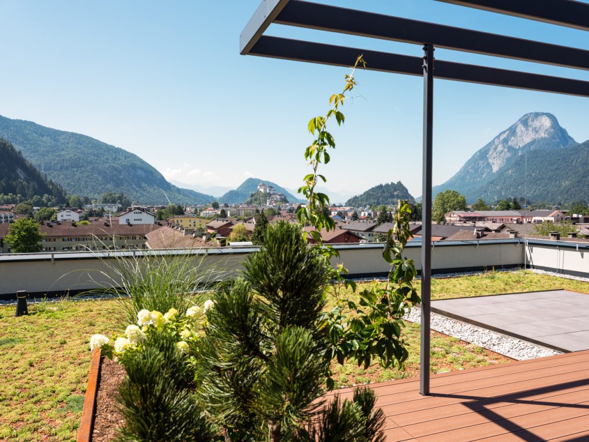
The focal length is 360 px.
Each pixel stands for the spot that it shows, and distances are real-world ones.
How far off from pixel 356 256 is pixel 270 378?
8027 millimetres

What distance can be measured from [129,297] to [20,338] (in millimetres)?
2877

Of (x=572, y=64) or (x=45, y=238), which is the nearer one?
(x=572, y=64)

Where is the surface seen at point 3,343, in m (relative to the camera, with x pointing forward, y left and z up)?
(4.12, 3.34, -1.40)

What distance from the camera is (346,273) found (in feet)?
5.58

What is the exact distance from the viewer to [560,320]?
4.87 metres

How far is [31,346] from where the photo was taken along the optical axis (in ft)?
13.3

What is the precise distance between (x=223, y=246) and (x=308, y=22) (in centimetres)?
479

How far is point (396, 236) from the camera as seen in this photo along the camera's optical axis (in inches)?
82.1

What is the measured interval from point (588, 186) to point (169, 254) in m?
56.1

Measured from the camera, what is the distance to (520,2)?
165 cm

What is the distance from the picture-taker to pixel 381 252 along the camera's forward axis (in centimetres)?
890

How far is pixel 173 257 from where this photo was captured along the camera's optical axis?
3.32 metres

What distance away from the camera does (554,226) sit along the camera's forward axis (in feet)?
121

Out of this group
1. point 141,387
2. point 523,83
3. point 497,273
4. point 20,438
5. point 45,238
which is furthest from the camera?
point 45,238

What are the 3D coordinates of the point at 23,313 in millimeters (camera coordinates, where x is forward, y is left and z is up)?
(5387, 4060, -1382)

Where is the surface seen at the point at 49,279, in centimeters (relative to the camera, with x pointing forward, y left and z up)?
(673, 458, -109)

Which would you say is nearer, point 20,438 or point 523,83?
point 20,438

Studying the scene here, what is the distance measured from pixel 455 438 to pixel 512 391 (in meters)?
0.89

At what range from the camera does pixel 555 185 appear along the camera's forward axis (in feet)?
171

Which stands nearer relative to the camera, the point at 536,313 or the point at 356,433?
the point at 356,433

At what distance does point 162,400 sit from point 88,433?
1.10m

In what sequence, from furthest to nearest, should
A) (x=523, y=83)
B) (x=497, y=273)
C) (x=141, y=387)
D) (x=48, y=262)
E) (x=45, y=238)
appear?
1. (x=45, y=238)
2. (x=497, y=273)
3. (x=48, y=262)
4. (x=523, y=83)
5. (x=141, y=387)
